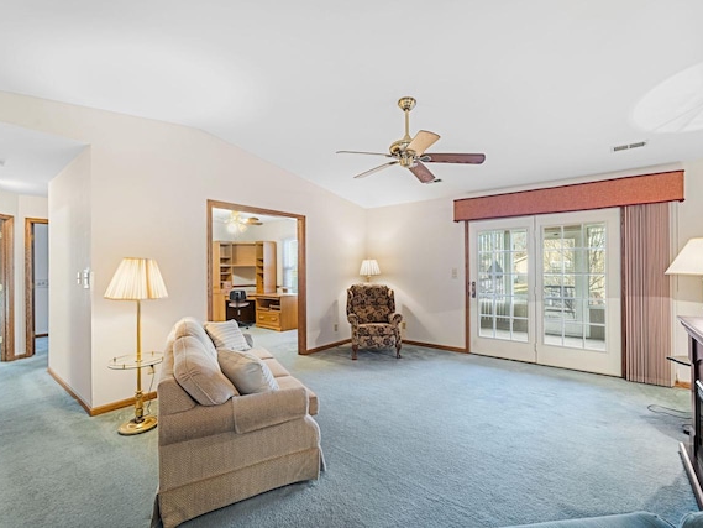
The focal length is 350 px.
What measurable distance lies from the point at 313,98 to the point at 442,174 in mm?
2345

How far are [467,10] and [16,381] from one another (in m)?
5.92

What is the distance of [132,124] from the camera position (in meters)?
3.57

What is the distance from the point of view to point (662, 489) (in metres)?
2.10

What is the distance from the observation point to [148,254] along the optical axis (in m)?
3.69

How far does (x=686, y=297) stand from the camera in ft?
12.3

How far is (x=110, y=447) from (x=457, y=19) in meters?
3.86

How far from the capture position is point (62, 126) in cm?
318

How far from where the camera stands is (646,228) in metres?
3.93

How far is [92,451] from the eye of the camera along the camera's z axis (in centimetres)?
265

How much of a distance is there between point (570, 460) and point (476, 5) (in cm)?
301

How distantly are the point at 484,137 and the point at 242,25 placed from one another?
99.8 inches

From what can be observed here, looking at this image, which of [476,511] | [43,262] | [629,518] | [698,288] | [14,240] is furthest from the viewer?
[43,262]

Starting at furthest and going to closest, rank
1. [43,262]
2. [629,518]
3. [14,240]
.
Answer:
[43,262] > [14,240] > [629,518]

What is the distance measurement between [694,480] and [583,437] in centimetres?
71

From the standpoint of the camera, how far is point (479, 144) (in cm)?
380

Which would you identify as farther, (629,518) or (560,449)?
(560,449)

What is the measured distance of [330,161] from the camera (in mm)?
4684

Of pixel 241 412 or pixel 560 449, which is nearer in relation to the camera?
pixel 241 412

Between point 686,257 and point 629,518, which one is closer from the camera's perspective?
point 629,518

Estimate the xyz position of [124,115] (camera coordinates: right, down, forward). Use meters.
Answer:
(-2.25, -1.47, 3.51)

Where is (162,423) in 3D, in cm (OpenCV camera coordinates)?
(-99, 84, 187)

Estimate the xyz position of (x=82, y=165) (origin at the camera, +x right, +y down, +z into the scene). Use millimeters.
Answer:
(-2659, -978, 3516)
